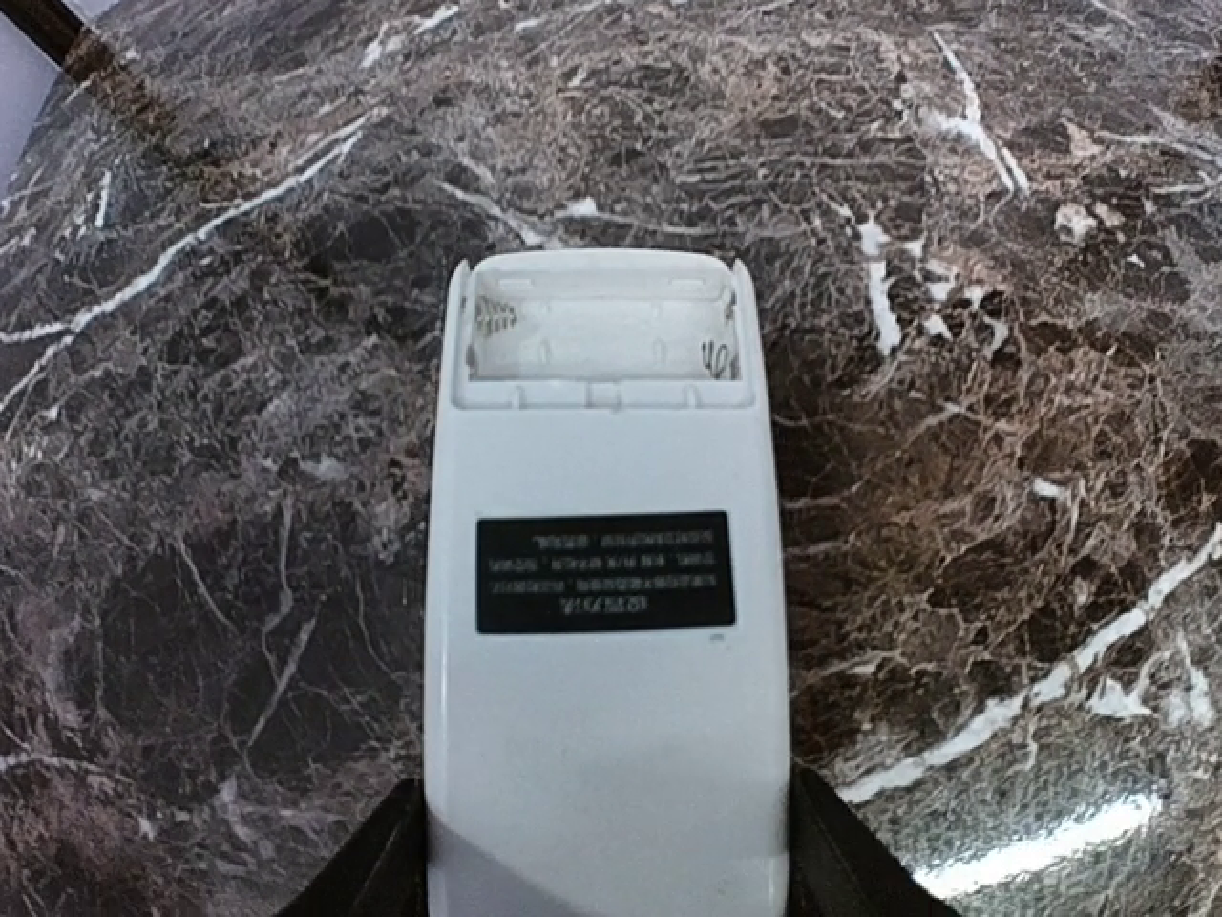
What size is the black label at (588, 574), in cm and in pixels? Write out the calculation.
Physical span: about 3.6 cm
Edge pixels: (478, 578), (730, 569)
Apparent span = sqrt((730 - 478)^2 + (578 - 569)^2) = 252 px
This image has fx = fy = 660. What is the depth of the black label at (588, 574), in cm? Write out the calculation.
Depth = focal length * physical span / apparent span = 660 * 3.6 / 252 = 9.4 cm
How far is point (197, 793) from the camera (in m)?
0.15
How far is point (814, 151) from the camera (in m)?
0.17
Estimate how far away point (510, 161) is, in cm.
18.2
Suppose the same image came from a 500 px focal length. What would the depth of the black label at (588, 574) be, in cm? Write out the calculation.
Depth = focal length * physical span / apparent span = 500 * 3.6 / 252 = 7.1 cm
